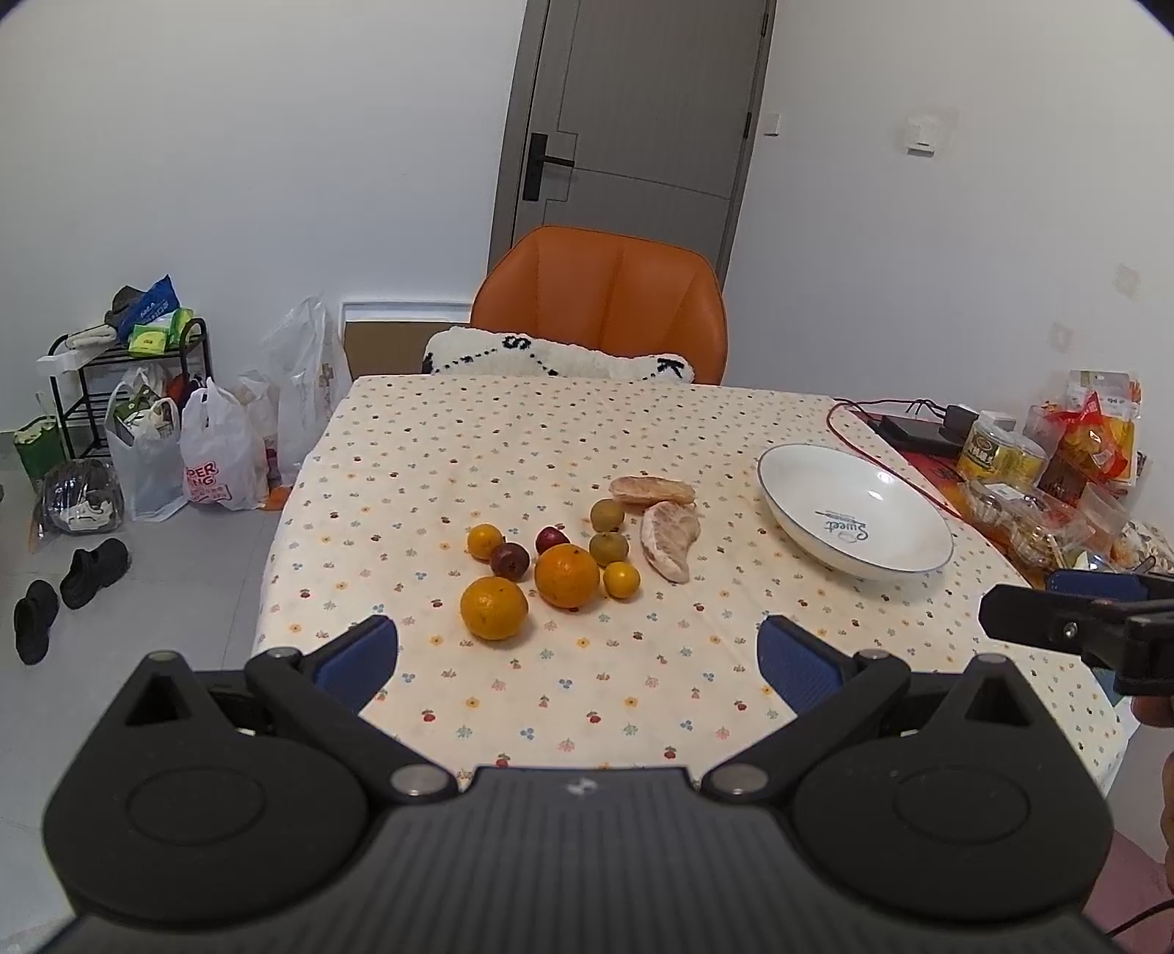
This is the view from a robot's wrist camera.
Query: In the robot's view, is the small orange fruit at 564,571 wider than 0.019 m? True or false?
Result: true
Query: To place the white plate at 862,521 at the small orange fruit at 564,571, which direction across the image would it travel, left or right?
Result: left
